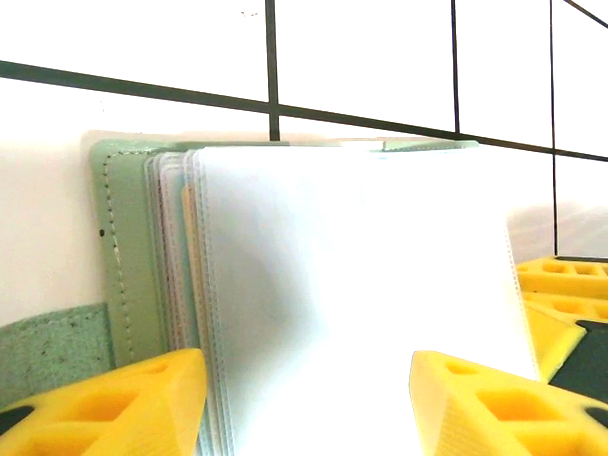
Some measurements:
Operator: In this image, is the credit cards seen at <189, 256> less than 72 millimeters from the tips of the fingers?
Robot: yes
